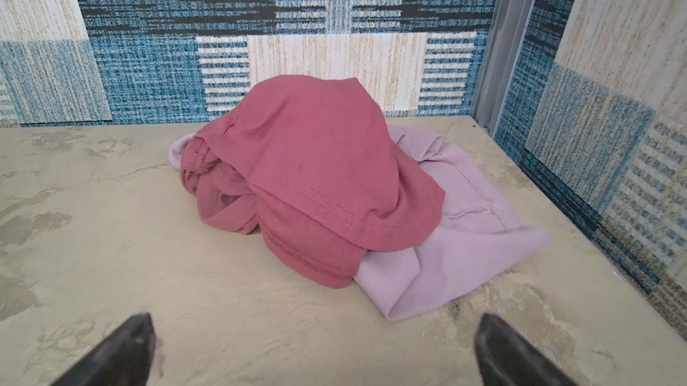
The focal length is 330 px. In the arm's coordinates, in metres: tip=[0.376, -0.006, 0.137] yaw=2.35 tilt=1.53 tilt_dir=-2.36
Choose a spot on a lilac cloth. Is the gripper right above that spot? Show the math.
Lilac cloth: pixel (451, 252)
Going straight down, the gripper lands: below the picture
Gap right in the picture ≈ 0.107 m
Gap up in the picture ≈ 0.128 m
Picture right, in the arm's axes = (cos(yaw), sin(yaw)) = (cos(2.35), sin(2.35)) = (-0.703, 0.711)
Picture up, in the arm's axes = (-sin(yaw), cos(yaw)) = (-0.711, -0.703)
Move = gap right × picture right + gap up × picture up = 0.107 × (-0.703, 0.711) + 0.128 × (-0.711, -0.703) = (-0.166, -0.014) m
New position = tip + move = (0.376, -0.006) + (-0.166, -0.014) = (0.210, -0.020) m
Distance to move = √((-0.166)² + (-0.014)²) = 0.167 m
Lined up (within 0.02 m)? 0.167 ≥ 0.02, so no
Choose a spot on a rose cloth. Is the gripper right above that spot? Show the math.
Rose cloth: pixel (308, 174)
Going straight down, the gripper lands: below the picture
Gap right in the picture ≈ -0.003 m
Gap up in the picture ≈ 0.144 m
Picture right, in the arm's axes = (cos(yaw), sin(yaw)) = (cos(2.35), sin(2.35)) = (-0.703, 0.711)
Picture up, in the arm's axes = (-sin(yaw), cos(yaw)) = (-0.711, -0.703)
Move = gap right × picture right + gap up × picture up = -0.003 × (-0.703, 0.711) + 0.144 × (-0.711, -0.703) = (-0.100, -0.103) m
New position = tip + move = (0.376, -0.006) + (-0.100, -0.103) = (0.276, -0.109) m
Distance to move = √((-0.100)² + (-0.103)²) = 0.144 m
Lined up (within 0.02 m)? 0.144 ≥ 0.02, so no
